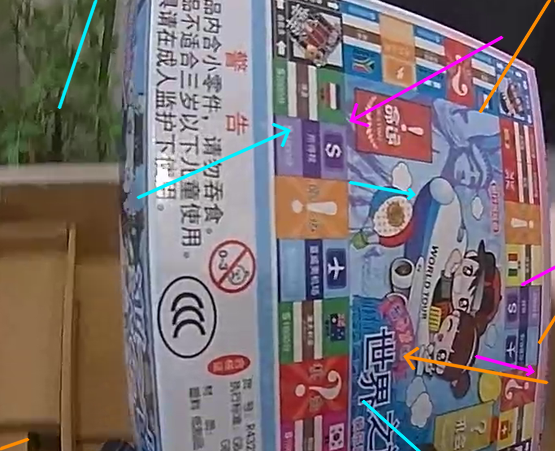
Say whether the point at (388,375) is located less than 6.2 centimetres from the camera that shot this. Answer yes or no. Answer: No
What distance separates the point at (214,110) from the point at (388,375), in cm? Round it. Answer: 8 centimetres
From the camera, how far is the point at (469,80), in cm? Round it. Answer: 15 centimetres
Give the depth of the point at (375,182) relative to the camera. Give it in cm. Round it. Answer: 12 centimetres
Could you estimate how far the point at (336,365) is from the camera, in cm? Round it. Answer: 11 centimetres
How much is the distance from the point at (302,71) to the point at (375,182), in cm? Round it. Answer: 3 centimetres
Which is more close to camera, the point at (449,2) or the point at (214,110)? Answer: The point at (214,110)
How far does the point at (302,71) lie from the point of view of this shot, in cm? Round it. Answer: 11 centimetres
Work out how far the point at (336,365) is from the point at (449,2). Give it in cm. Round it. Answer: 75 centimetres
